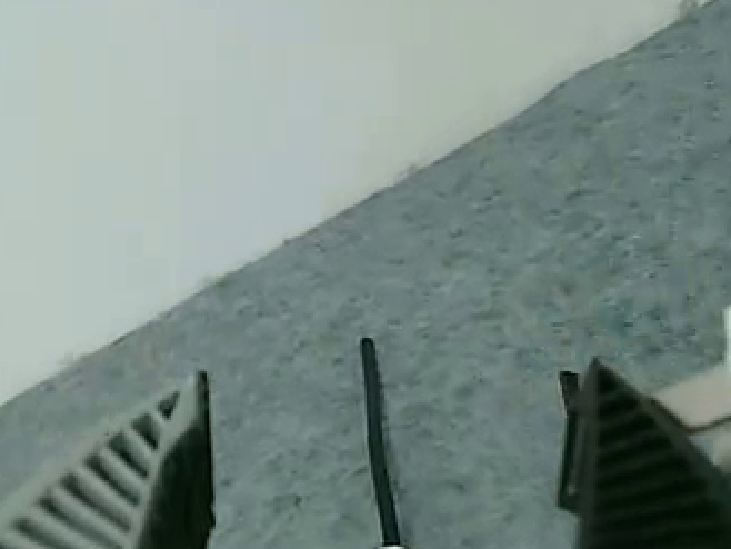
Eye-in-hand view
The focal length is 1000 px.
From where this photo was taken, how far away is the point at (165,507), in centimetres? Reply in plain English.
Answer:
Seen from the camera, the point at (165,507) lies at a depth of 10.1 cm.
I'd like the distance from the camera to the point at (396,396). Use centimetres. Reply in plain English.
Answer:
The camera sees the point at (396,396) at a depth of 39.2 cm.
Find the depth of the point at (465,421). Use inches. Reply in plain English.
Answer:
The distance from the camera to the point at (465,421) is 14.5 in.
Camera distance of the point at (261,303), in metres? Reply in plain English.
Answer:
The camera is separated from the point at (261,303) by 0.485 m.
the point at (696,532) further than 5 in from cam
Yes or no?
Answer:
No
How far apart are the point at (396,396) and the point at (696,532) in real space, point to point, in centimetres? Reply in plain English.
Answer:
The actual distance between the point at (396,396) and the point at (696,532) is close to 30.0 cm.
